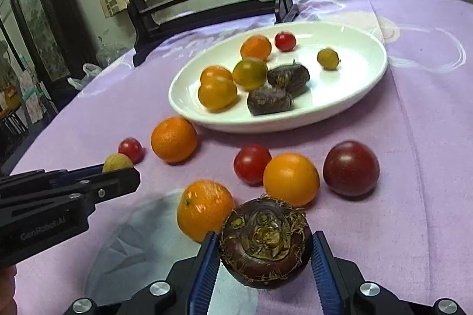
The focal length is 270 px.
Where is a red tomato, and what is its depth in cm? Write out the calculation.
Position in the image: (251, 163)
Edge pixels: (243, 181), (258, 144)
Apparent size = sqrt((258 - 243)**2 + (181 - 144)**2) = 40 px
Real size ~ 3.1 cm
Distance = focal length * real size / apparent size = 270 * 3.1 / 40 = 20.9 cm
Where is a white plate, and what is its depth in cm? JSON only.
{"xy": [350, 43], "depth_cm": 31.4}
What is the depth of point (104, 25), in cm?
124.2
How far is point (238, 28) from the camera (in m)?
0.49
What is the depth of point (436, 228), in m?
0.15
